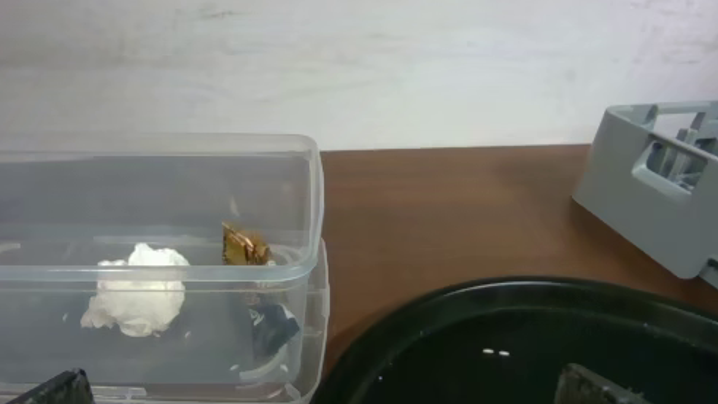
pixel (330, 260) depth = 16.6 in
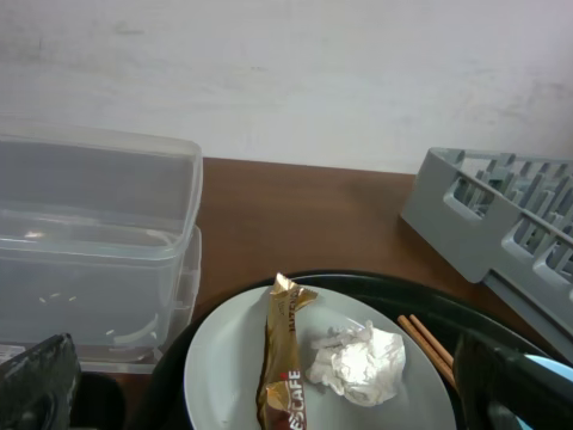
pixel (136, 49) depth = 20.3 in
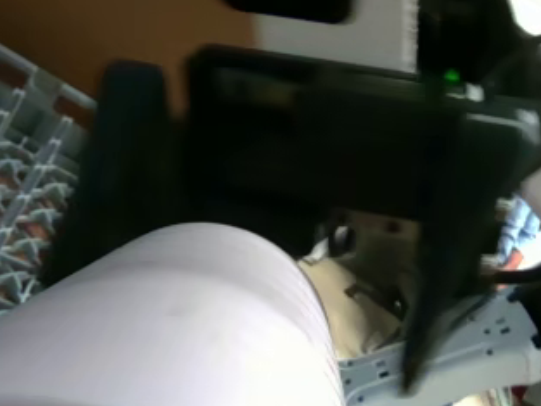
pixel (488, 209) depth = 5.6 in
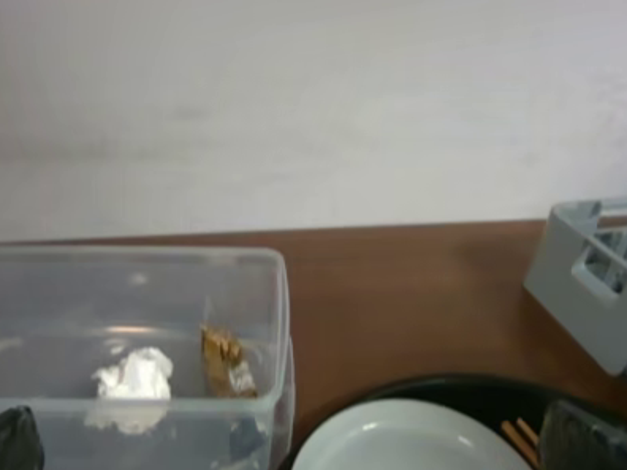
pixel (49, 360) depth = 19.0 in
